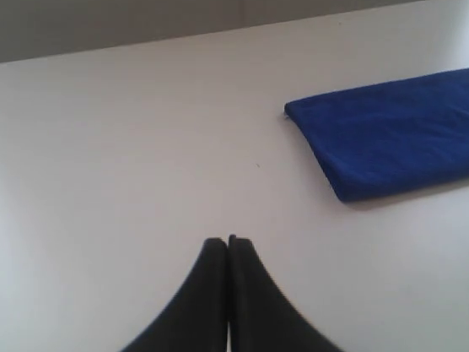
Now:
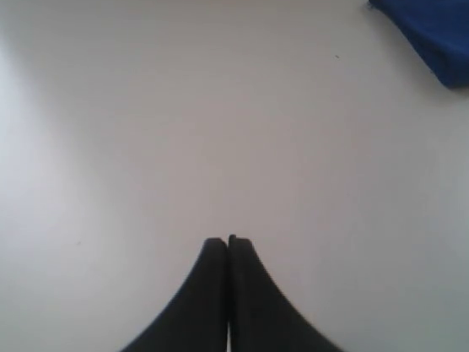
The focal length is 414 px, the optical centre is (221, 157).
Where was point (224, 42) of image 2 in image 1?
[165, 143]
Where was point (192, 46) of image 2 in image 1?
[136, 145]
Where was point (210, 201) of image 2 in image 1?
[151, 309]
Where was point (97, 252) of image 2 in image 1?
out of view
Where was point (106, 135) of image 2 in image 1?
[57, 240]
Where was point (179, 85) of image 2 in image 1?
[124, 187]
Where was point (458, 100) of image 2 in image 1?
[348, 213]
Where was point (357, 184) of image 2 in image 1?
hidden
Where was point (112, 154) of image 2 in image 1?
[62, 261]
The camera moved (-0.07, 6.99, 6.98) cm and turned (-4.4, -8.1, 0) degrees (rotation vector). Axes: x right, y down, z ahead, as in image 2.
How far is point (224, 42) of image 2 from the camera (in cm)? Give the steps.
Match in image 1: (165, 143)
Lens distortion: small
Without the rotation = (165, 143) rotated by (4.4, 8.1, 0) degrees = (224, 111)
Shift in y = 111 - 42 = 69 px
Pixels from centre = 111 - 157 = -46 px
Depth = (focal length × move down - pixels from centre × move ahead) / shift = (414 × 6.99 - (-46) × 6.98) / 69 = (2893.86 - (-321.08)) / 69 = 3214.94 / 69 = 46.6 cm
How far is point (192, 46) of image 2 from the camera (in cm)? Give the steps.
Match in image 1: (136, 145)
Lens distortion: small
Without the rotation = (136, 145) rotated by (4.4, 8.1, 0) degrees = (195, 114)
Shift in y = 114 - 46 = 68 px
Pixels from centre = 114 - 157 = -43 px
Depth = (focal length × move down - pixels from centre × move ahead) / shift = (414 × 6.99 - (-43) × 6.98) / 68 = (2893.86 - (-300.14)) / 68 = 3194 / 68 = 47.0 cm
